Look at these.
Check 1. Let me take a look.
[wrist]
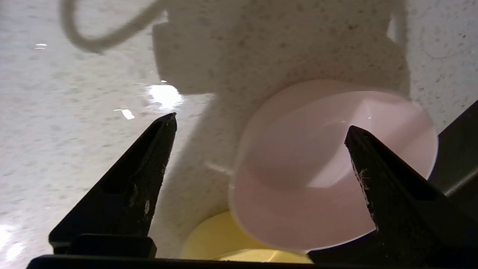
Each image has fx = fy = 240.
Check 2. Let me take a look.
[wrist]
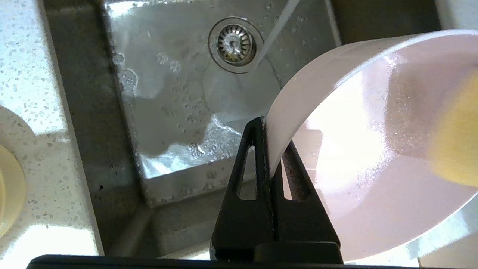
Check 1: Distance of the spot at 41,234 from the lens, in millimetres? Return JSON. {"result_mm": 210}
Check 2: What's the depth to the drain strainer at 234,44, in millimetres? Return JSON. {"result_mm": 501}
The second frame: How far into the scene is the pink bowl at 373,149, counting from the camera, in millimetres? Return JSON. {"result_mm": 184}
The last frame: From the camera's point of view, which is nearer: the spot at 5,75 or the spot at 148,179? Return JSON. {"result": "spot at 5,75"}
